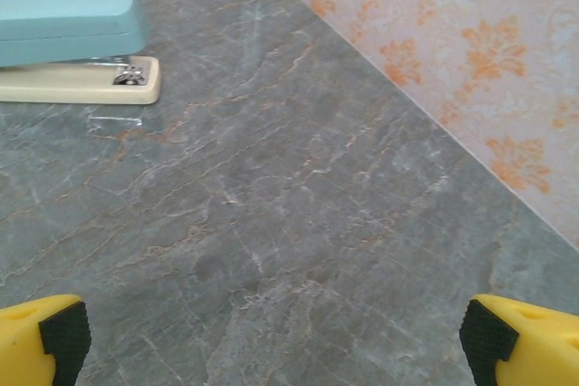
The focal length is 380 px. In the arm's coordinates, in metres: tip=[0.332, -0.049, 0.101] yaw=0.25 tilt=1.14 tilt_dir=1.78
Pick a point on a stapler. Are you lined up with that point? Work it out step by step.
Stapler: pixel (59, 43)
Spot straight below the gripper: (257, 380)
Gap right in the image ≈ -0.122 m
Gap up in the image ≈ 0.161 m
Image right, in the arm's axes = (cos(yaw), sin(yaw)) = (cos(0.25), sin(0.25)) = (0.969, 0.247)
Image up, in the arm's axes = (-sin(yaw), cos(yaw)) = (-0.247, 0.969)
Move = gap right × image right + gap up × image up = -0.122 × (0.969, 0.247) + 0.161 × (-0.247, 0.969) = (-0.158, 0.126) m
Target = tip + move = (0.332, -0.049) + (-0.158, 0.126) = (0.174, 0.077) m
Distance to move = √((-0.158)² + 0.126²) = 0.202 m
Lined up (within 0.02 m)? 0.202 ≥ 0.02, so no
